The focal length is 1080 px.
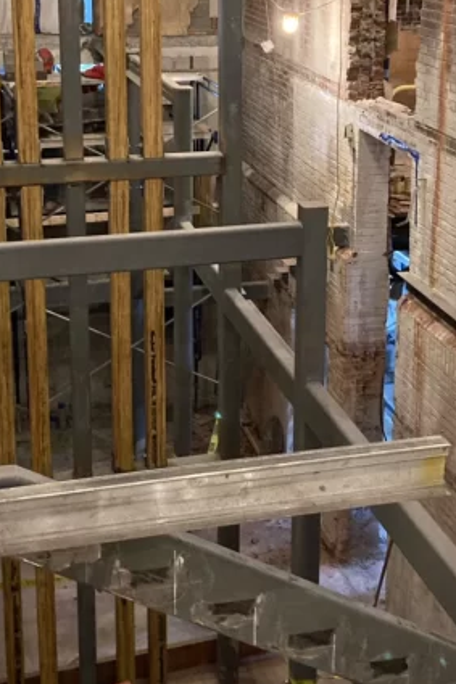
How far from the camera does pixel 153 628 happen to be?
6.47 m

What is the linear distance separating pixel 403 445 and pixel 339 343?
6.12 meters

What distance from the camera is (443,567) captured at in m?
3.30

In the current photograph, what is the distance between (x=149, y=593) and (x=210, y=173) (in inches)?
123

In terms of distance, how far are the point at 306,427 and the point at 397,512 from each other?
3.43 feet

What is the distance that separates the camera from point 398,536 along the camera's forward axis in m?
3.51

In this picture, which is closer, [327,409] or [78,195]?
[327,409]

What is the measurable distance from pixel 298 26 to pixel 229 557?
732cm

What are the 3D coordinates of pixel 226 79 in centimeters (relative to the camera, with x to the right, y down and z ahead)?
(-1, -133, 539)

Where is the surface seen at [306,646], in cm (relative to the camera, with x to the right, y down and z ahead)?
(22, 85, 316)

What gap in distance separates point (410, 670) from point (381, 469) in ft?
2.54

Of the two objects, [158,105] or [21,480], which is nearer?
[21,480]

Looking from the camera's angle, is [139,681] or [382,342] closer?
[139,681]

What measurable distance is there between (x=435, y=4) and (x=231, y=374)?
2.79 metres

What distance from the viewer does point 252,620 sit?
3.08 metres

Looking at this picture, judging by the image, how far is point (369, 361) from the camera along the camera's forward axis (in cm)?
891

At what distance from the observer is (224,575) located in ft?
9.72

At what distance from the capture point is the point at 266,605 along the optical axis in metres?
3.06

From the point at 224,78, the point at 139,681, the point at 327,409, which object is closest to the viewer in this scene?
the point at 327,409

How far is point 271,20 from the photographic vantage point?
400 inches

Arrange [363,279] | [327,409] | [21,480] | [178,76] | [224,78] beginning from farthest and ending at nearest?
[178,76]
[363,279]
[224,78]
[327,409]
[21,480]

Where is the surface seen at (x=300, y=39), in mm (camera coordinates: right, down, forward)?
(648, -2694, 9416)

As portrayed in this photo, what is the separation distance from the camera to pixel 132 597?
2.86 metres
